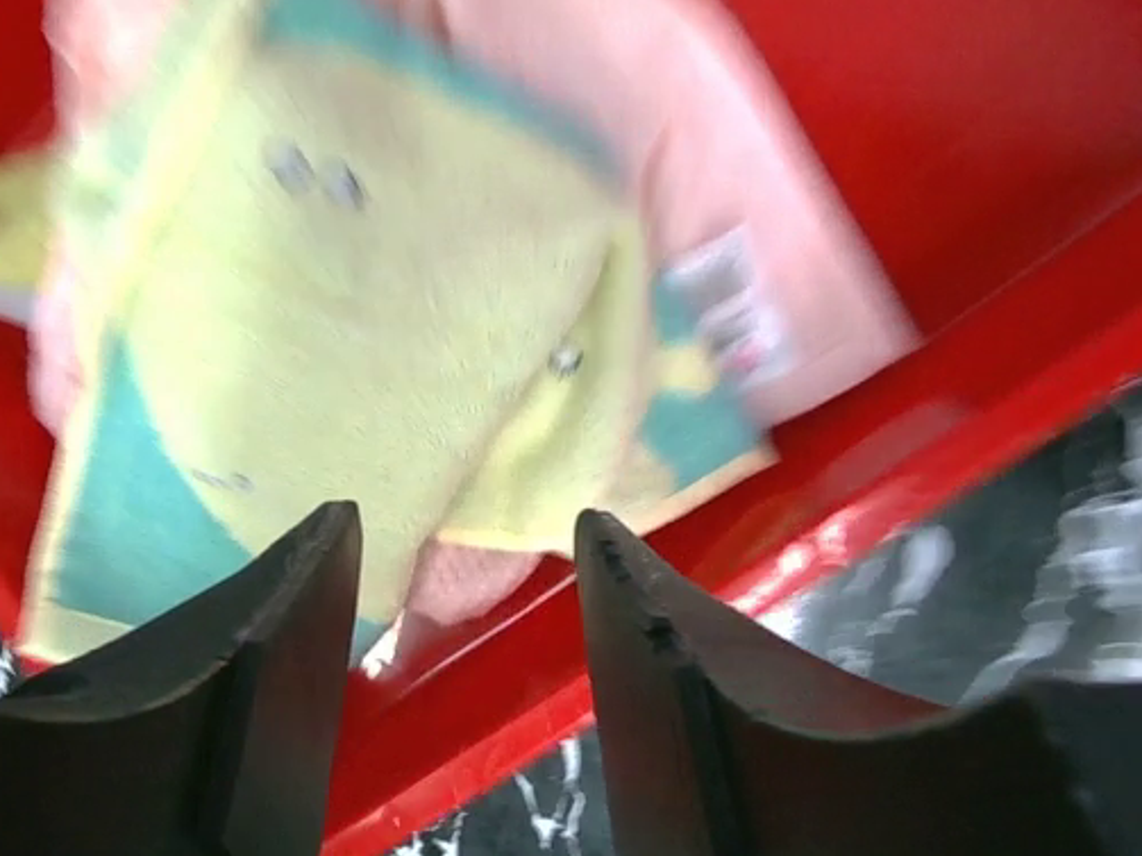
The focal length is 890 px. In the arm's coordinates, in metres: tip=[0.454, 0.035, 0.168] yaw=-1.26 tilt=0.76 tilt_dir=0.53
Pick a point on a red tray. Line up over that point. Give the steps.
Red tray: at (977, 37)
Spot straight below the gripper: (544, 446)
Gap right in the picture ≈ 0.120 m
Gap up in the picture ≈ 0.120 m
Picture right, in the arm's axes = (cos(yaw), sin(yaw)) = (cos(-1.26), sin(-1.26)) = (0.306, -0.952)
Picture up, in the arm's axes = (-sin(yaw), cos(yaw)) = (0.952, 0.306)
Move = gap right × picture right + gap up × picture up = 0.120 × (0.306, -0.952) + 0.120 × (0.952, 0.306) = (0.151, -0.078) m
Target = tip + move = (0.454, 0.035) + (0.151, -0.078) = (0.605, -0.043) m
Distance to move = √(0.151² + (-0.078)²) = 0.170 m
Already lined up (within 0.02 m)? 0.170 ≥ 0.02, so no
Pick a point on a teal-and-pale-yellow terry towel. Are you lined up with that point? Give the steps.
Teal-and-pale-yellow terry towel: at (380, 294)
Spot straight below the gripper: (544, 446)
Gap right in the picture ≈ -0.040 m
Gap up in the picture ≈ 0.041 m
Picture right, in the arm's axes = (cos(yaw), sin(yaw)) = (cos(-1.26), sin(-1.26)) = (0.306, -0.952)
Picture up, in the arm's axes = (-sin(yaw), cos(yaw)) = (0.952, 0.306)
Move = gap right × picture right + gap up × picture up = -0.040 × (0.306, -0.952) + 0.041 × (0.952, 0.306) = (0.027, 0.051) m
Target = tip + move = (0.454, 0.035) + (0.027, 0.051) = (0.481, 0.086) m
Distance to move = √(0.027² + 0.051²) = 0.058 m
Lined up (within 0.02 m)? 0.058 ≥ 0.02, so no
